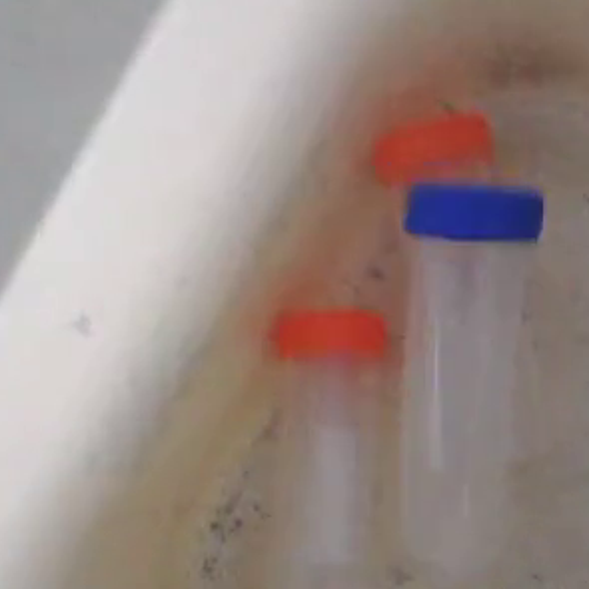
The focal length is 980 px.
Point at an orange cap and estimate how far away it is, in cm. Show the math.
Pixel: (452, 138)
Edges: (371, 162), (489, 131)
Apparent span = √((489 − 371)² + (162 − 131)²) = 122 px
True span ≈ 3.8 cm
Distance = focal length × true span ÷ apparent span = 980 × 3.8 ÷ 122 = 30.5 cm
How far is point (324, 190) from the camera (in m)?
0.30
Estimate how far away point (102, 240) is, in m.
0.22
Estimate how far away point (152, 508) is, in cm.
30.7
